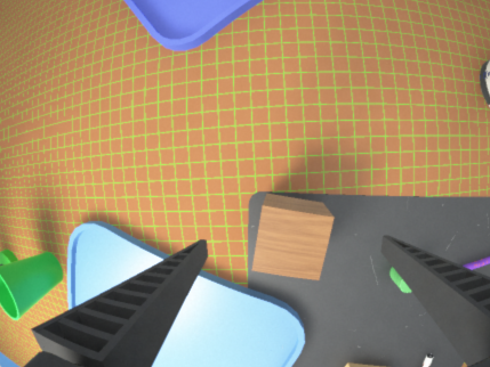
Quick check: the pen or the battery, which is closer to the claw?
Answer: the pen
How far from the tips of my gripper is the cup, in metres?
Answer: 0.313 meters
Need the left-right offset of the tray located at 207,328 wrt the fingertips. Measure in metres.
Answer: 0.089 meters to the left
My camera shows the tray located at 207,328; should I move up or down in this frame to point straight at it?
Answer: down
Estimate how far from the lens the cube located at 292,237 is. Measure in metres.
Answer: 0.179 meters
